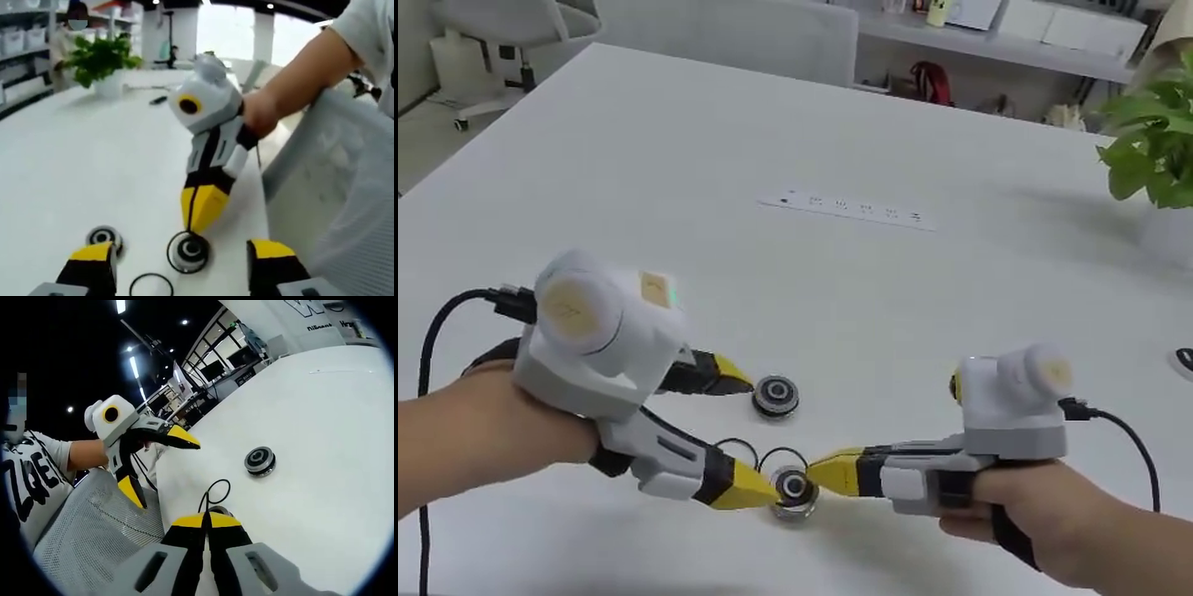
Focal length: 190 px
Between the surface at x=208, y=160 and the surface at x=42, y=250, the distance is 24.2 centimeters.
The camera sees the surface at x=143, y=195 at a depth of 26.1 centimeters.
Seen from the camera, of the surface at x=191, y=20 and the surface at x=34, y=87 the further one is the surface at x=191, y=20.
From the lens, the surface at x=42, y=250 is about 14.4 centimeters away.
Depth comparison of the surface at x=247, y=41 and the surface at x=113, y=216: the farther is the surface at x=247, y=41.
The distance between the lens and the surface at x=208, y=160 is 21.5 centimeters.
